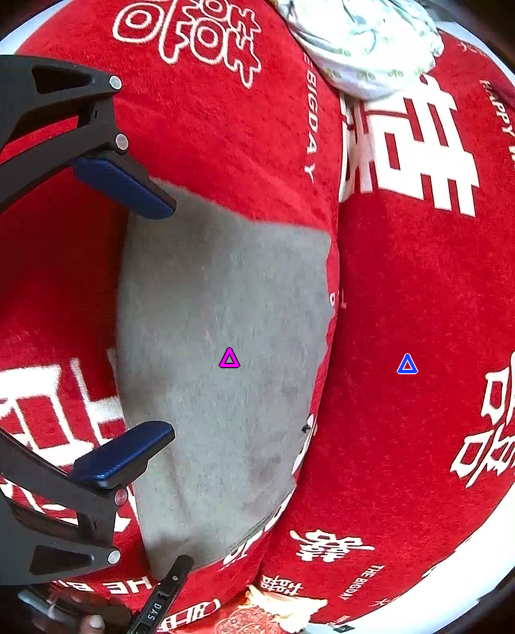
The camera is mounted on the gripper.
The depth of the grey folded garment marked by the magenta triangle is 18.7cm.
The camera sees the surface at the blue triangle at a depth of 29.5cm.
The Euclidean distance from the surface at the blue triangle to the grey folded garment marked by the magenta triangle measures 27.5cm.
